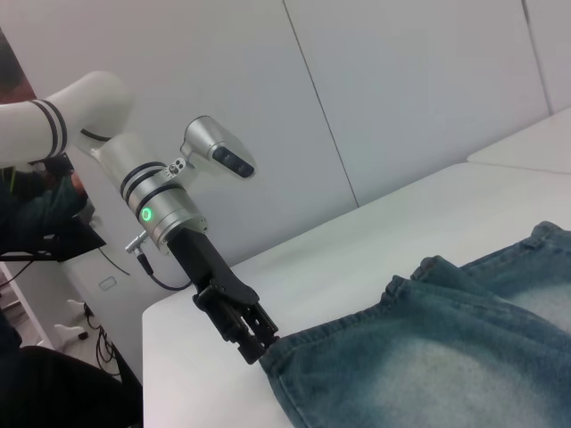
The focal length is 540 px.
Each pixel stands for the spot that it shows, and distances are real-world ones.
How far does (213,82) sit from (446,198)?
0.393 meters

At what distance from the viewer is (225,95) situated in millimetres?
843

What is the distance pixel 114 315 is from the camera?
5.477 feet

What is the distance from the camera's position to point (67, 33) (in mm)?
771

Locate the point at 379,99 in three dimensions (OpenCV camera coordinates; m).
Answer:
(0.148, -0.194, 0.907)

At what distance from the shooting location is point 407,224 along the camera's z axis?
75.4 centimetres

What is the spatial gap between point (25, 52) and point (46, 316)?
2.667 meters

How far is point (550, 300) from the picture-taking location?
18.05 inches

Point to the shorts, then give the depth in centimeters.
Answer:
(428, 366), 43.4 centimeters

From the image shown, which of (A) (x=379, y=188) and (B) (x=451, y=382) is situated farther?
(A) (x=379, y=188)

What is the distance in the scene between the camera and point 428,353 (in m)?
0.449

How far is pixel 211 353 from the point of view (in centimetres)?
60.4

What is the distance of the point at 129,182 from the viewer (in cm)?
53.8

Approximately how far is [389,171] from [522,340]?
555mm

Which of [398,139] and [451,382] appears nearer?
[451,382]

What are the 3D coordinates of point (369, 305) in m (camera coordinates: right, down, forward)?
(0.083, 0.095, 0.569)

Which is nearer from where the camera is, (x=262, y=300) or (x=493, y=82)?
(x=262, y=300)

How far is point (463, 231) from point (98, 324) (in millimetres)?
1339
